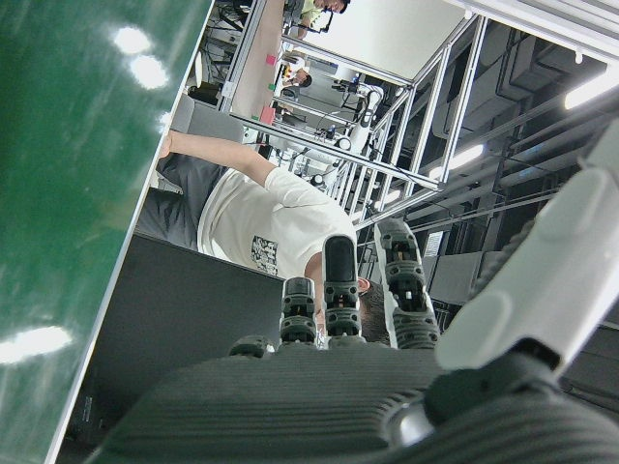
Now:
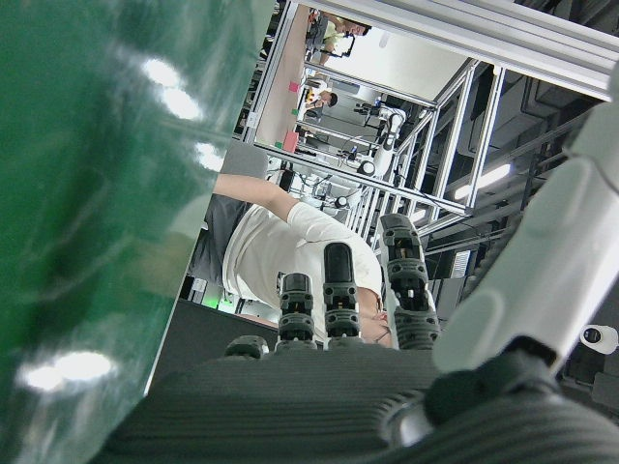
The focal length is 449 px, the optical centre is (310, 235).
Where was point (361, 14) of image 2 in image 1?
out of view
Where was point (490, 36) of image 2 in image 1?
out of view
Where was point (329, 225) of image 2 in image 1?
[306, 191]
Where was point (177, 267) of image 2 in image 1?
[156, 130]
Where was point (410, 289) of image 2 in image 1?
moved
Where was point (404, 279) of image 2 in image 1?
moved
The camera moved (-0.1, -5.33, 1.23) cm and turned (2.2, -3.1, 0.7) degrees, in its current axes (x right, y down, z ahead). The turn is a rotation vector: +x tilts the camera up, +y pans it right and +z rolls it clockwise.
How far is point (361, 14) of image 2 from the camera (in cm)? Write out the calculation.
Same point in image 1: out of view, so can't triangulate
Depth by eye ≈ 51.6 cm
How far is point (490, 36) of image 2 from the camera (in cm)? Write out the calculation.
Same point in image 1: out of view, so can't triangulate
Depth by eye ≈ 48.9 cm
